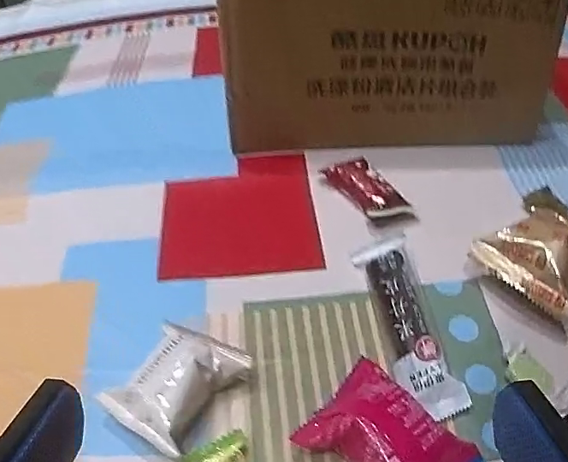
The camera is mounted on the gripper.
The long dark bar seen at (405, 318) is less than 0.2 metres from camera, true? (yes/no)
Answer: No
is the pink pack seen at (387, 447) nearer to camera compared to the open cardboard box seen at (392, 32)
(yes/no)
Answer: Yes
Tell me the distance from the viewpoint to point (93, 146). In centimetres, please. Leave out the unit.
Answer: 38.7
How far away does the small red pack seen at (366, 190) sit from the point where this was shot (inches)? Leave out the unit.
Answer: 12.6
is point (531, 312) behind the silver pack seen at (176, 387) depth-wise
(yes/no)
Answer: Yes
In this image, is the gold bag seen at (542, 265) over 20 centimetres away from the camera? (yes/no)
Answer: Yes
